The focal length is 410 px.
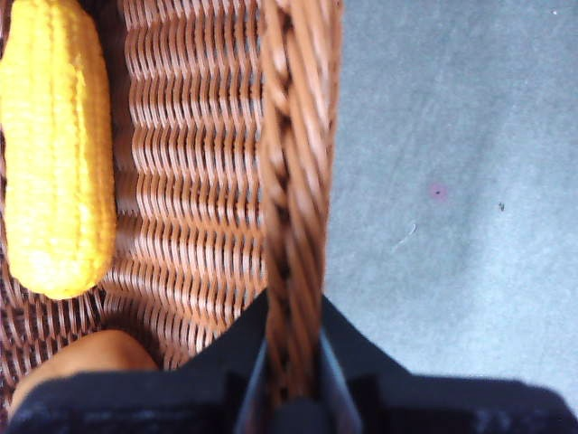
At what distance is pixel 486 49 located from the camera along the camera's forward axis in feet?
0.795

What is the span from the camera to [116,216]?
0.703 feet

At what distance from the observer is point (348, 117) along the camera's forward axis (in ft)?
0.866

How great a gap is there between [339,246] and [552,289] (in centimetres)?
13.2

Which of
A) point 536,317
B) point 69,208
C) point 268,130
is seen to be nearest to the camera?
point 268,130

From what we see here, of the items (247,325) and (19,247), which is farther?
(19,247)

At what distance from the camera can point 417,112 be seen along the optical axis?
0.255 m

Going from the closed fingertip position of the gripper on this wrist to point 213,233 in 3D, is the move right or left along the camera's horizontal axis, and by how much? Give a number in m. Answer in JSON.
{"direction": "left", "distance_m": 0.037}

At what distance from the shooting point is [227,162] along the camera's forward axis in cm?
17.6

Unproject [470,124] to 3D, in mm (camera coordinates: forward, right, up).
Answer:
(249, 106, 56)

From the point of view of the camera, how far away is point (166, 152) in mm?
193

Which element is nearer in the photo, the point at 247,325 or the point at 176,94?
the point at 247,325

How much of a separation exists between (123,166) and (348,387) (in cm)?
18.1

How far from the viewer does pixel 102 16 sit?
0.691 ft

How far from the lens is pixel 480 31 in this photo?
0.242 m

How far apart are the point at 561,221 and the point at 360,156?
0.125 metres

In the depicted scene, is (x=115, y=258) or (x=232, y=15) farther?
(x=115, y=258)

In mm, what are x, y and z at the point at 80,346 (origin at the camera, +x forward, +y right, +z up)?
(208, -110, -67)

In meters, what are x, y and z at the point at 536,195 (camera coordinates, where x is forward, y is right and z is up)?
(0.246, 0.144, 0.012)

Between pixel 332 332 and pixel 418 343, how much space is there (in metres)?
0.197

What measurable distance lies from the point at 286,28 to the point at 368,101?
0.597 ft

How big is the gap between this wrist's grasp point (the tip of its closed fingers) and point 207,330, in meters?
0.073

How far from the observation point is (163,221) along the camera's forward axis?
0.198 m

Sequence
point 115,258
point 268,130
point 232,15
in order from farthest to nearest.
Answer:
point 115,258 > point 232,15 > point 268,130

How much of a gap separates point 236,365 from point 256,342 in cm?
1.0

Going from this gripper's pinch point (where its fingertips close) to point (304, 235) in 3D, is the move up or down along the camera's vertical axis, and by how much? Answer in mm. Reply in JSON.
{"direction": "up", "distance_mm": 21}

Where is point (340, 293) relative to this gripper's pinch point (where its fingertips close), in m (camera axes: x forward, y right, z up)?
(0.145, 0.031, -0.027)
